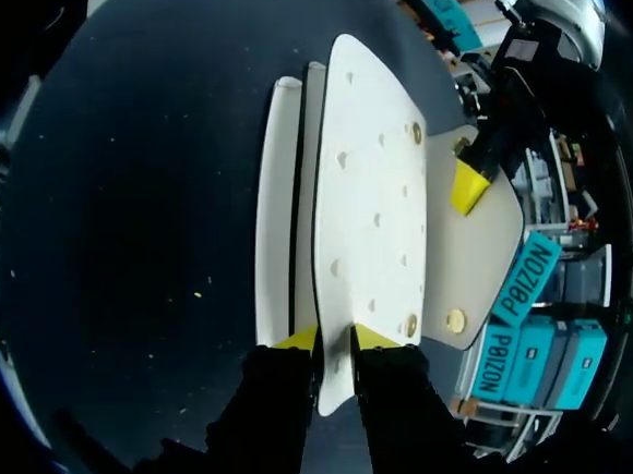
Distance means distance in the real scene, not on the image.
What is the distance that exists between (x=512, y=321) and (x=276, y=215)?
3.016 feet

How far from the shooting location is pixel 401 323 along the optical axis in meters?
0.15

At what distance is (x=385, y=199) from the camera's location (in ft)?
0.41

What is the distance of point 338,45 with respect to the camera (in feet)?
0.30

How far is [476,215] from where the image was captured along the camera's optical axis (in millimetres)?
143

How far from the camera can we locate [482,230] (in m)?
0.14

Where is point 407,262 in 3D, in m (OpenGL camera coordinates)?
(0.062, -0.017, -0.148)

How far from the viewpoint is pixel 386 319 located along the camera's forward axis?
134 millimetres

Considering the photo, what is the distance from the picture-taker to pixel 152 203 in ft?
0.31

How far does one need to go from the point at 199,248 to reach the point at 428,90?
16.90 inches

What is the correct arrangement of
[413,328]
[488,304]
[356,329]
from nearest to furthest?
[356,329], [488,304], [413,328]

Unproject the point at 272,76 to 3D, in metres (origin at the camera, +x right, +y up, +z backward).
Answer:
(-0.034, 0.115, -0.135)

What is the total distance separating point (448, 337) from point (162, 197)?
0.693 ft

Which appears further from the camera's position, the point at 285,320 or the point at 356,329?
the point at 285,320

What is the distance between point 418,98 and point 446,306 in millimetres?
306

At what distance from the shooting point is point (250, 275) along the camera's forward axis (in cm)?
12.9

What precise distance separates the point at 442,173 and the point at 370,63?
11.3cm

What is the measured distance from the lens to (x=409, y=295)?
15.3 centimetres

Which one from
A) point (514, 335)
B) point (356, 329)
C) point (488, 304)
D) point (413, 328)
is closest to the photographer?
point (356, 329)

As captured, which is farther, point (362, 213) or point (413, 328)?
point (413, 328)

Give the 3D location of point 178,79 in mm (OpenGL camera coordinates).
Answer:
(-85, 93, -95)

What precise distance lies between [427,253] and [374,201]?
92 millimetres

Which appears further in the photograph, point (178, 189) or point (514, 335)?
point (514, 335)
